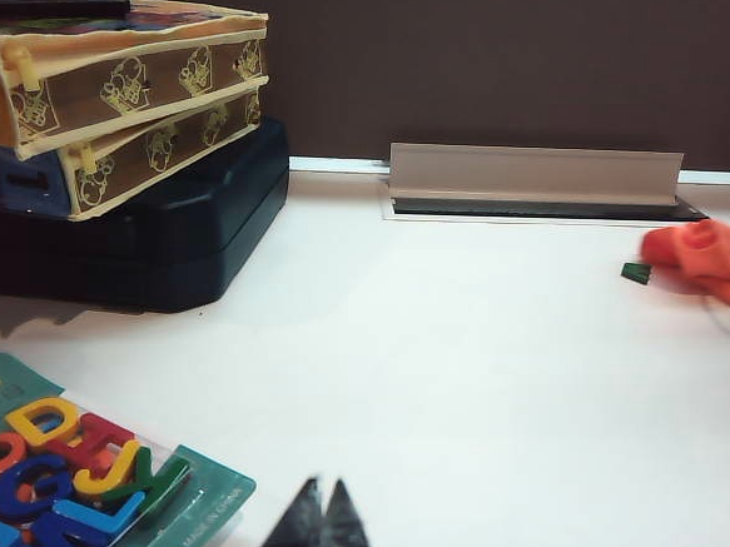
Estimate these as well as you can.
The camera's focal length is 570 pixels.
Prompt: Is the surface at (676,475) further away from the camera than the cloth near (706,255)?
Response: no

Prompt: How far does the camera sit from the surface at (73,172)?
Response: 0.349m

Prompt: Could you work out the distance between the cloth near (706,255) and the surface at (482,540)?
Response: 0.344m

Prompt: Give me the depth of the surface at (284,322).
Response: 0.431m

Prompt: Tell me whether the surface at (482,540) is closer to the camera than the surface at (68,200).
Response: yes

